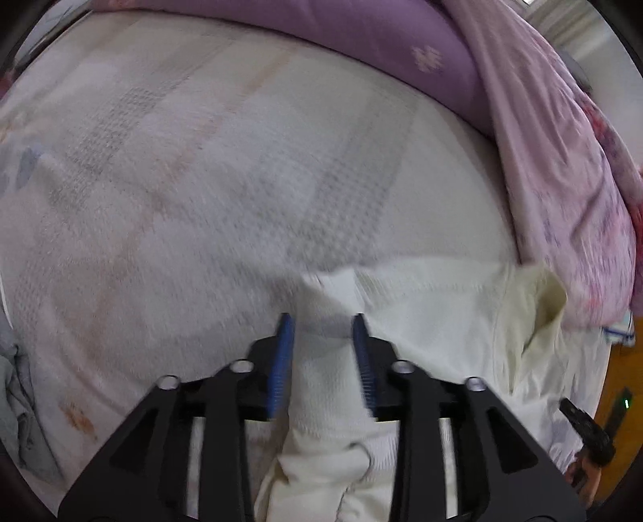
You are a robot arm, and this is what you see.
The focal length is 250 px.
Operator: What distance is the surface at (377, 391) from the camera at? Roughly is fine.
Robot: That's 3 inches.
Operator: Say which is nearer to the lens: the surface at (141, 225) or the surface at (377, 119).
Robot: Pretty sure it's the surface at (141, 225).
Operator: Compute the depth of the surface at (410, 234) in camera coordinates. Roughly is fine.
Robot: It's roughly 7 inches from the lens.
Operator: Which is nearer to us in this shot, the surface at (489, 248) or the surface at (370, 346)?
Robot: Closer: the surface at (370, 346)
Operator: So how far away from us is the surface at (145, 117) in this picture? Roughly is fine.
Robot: About 5 inches.
